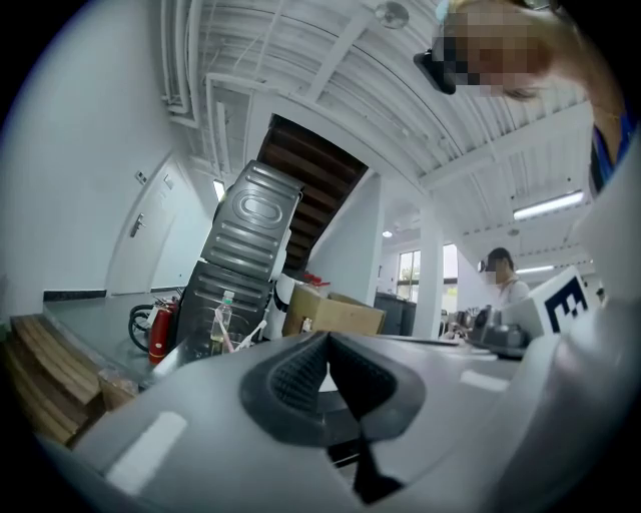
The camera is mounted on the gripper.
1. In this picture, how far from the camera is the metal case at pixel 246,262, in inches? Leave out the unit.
36.0
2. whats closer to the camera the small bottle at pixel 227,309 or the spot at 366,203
small bottle at pixel 227,309
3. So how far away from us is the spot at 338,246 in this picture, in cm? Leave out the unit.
204.7
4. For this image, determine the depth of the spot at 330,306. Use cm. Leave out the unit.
83.6
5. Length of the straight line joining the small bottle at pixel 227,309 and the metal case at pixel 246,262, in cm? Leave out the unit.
42.9
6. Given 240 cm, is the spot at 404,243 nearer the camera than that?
no
